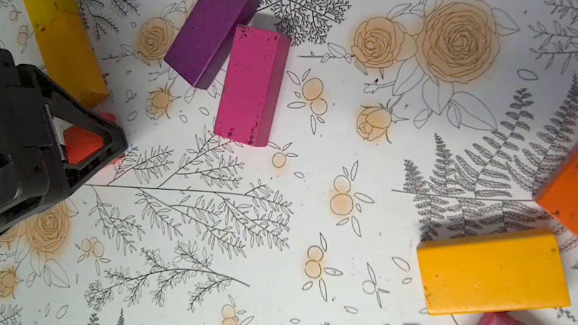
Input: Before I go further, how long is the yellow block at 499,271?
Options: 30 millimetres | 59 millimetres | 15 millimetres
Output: 59 millimetres
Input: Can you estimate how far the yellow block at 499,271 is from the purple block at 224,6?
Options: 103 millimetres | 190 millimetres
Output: 190 millimetres
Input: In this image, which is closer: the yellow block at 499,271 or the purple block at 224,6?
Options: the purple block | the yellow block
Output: the yellow block
